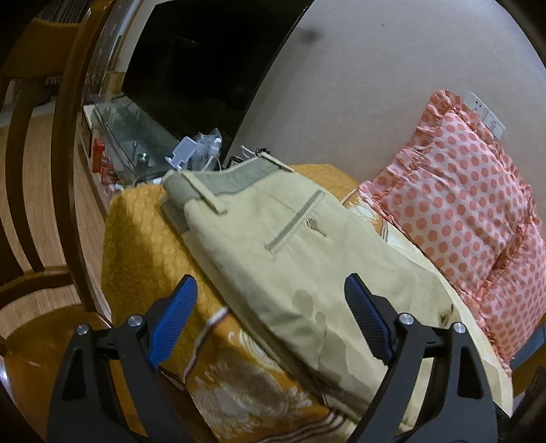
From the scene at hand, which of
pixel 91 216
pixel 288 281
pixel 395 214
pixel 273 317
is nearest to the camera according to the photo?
pixel 273 317

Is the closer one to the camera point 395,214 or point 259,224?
point 259,224

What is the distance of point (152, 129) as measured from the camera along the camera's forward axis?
93.9cm

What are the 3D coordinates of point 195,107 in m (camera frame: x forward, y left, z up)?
(0.669, 0.288, 0.437)

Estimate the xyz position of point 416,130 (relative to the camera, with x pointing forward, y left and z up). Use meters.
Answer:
(0.476, -0.433, 0.280)

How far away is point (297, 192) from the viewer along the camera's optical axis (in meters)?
0.230

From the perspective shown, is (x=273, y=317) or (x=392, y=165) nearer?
(x=273, y=317)

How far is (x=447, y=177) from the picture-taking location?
0.386 meters

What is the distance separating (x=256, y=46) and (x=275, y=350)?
2.377 ft

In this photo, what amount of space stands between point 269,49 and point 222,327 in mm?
678

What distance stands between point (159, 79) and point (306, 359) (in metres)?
1.183

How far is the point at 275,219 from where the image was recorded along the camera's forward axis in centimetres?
18.7

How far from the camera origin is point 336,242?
199mm

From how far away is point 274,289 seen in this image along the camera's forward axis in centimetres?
12.6

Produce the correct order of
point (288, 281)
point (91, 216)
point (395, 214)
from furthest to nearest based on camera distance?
1. point (91, 216)
2. point (395, 214)
3. point (288, 281)

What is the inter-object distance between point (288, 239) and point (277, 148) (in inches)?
25.02

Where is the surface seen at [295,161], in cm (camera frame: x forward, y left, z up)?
(71.8, -8.4, 21.9)

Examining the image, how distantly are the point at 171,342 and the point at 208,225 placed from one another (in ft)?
0.268

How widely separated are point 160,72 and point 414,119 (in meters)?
1.110

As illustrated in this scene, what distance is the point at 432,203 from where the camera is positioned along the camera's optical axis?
404 mm

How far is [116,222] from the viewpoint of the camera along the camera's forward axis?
0.150m

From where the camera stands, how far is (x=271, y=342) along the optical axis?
110mm

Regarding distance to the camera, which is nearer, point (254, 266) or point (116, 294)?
point (254, 266)
